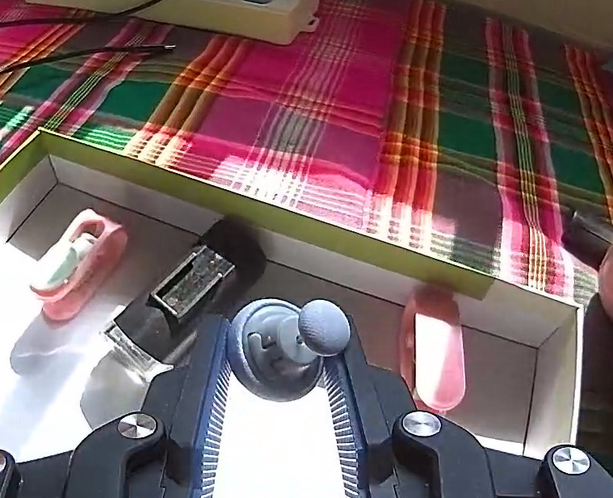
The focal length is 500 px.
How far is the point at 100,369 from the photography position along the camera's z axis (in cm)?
17.3

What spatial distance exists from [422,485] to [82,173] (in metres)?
0.196

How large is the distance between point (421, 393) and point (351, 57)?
0.783ft

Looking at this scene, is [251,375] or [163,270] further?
[163,270]

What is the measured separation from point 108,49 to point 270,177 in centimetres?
15.5

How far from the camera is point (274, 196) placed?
0.764 feet

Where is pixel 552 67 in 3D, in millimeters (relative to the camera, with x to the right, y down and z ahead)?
(200, -140, 346)

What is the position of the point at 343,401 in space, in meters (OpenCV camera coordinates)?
(0.007, 0.029, 0.092)

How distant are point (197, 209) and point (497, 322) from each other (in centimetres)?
13.0

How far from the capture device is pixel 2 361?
0.168 meters

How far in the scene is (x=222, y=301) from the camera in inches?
7.12

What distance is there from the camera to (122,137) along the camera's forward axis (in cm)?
24.9

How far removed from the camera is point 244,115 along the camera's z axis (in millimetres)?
263

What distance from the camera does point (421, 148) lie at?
26.4 cm

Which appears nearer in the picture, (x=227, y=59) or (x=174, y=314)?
(x=174, y=314)

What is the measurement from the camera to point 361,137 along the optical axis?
0.266 metres
